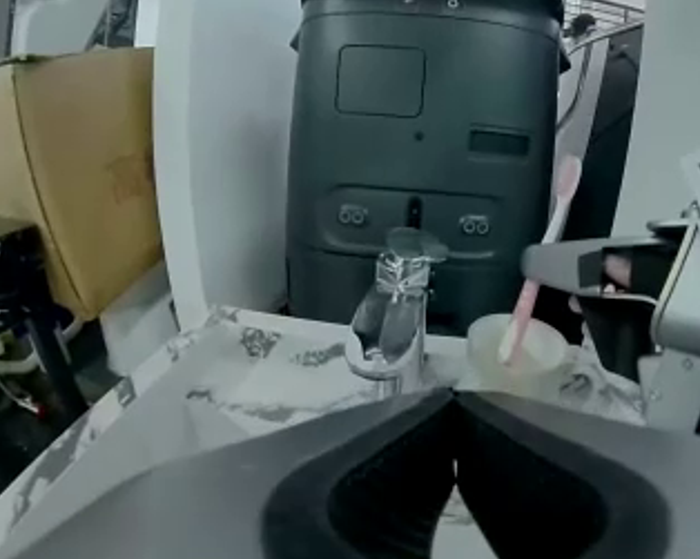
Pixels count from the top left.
What's the camera depth reading for the spot at [518, 241] (centimetres)? Round it. Don't use digits.

Fifty-nine centimetres.

Of the spot at [580, 228] and the spot at [268, 230], which lies nearer to the camera?

The spot at [580, 228].

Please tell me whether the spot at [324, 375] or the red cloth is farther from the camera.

Not in this picture.

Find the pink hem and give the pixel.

Not in the image.

Find a tall dark grey appliance and give the pixel.

[424, 145]

